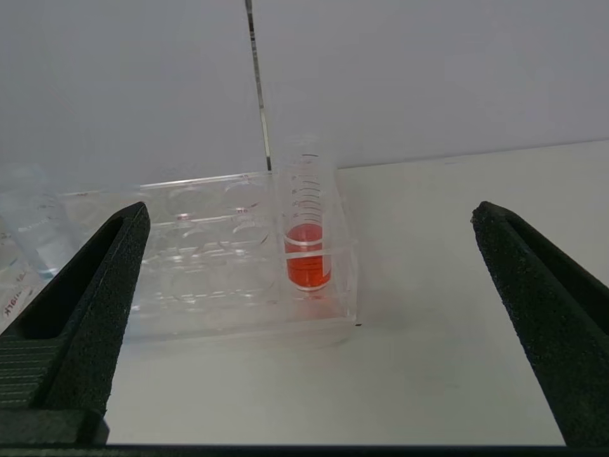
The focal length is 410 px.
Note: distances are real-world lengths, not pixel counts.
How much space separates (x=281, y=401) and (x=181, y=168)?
245 mm

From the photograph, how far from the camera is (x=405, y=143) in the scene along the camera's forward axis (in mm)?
401

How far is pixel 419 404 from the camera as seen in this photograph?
23.7 cm

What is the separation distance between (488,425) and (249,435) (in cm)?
13.0

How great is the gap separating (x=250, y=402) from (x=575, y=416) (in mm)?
192

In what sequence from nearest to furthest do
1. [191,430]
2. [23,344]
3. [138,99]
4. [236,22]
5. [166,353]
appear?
1. [23,344]
2. [191,430]
3. [166,353]
4. [236,22]
5. [138,99]

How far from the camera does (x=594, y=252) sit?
321mm

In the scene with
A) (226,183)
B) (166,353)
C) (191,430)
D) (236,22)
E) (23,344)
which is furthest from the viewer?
(226,183)

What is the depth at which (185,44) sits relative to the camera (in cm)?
31.4

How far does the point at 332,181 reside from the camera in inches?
15.98

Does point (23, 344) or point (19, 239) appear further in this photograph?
point (19, 239)

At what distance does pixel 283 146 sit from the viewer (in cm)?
38.7

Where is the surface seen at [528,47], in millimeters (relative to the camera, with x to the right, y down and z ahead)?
(186, -151, 349)

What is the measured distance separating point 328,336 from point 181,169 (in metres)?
0.223

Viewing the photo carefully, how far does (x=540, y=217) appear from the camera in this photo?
355 mm

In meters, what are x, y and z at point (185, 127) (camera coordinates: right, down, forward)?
(-0.108, -0.092, 0.363)

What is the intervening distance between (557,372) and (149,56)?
33.5 centimetres

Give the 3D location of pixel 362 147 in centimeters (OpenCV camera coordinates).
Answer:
(5.5, -7.8, 39.9)

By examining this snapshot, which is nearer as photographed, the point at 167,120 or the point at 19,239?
the point at 19,239

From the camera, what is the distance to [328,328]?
0.278 metres

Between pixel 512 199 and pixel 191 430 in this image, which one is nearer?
pixel 191 430

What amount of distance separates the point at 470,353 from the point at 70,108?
36.4 centimetres

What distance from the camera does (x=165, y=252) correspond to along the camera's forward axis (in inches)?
12.97
